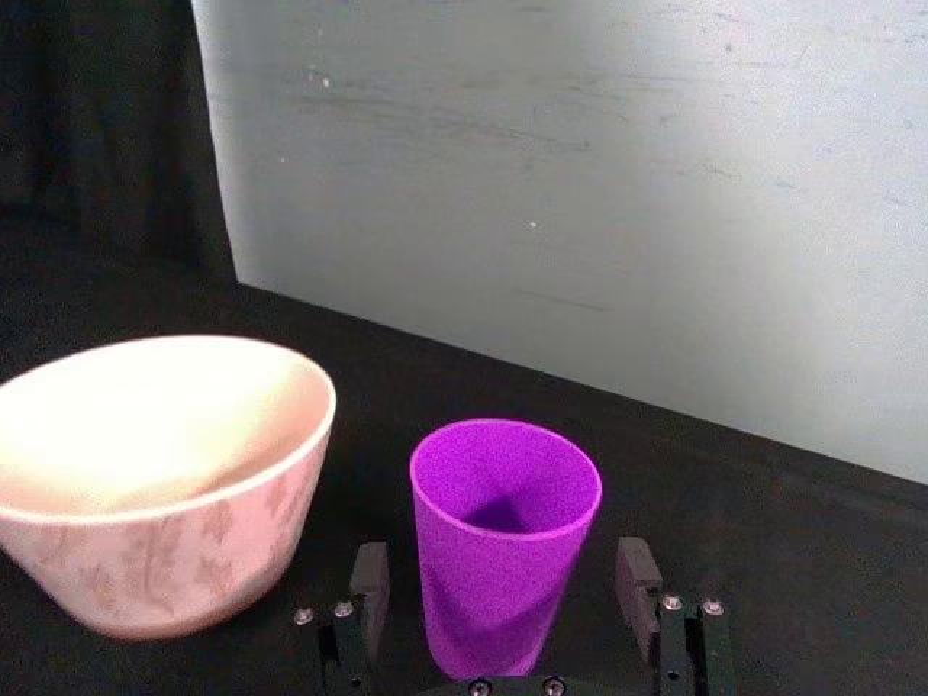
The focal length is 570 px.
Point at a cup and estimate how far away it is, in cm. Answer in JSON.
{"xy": [508, 493], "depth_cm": 23.1}
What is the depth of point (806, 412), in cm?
66.2
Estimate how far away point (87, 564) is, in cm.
17.0
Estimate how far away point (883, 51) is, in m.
0.515
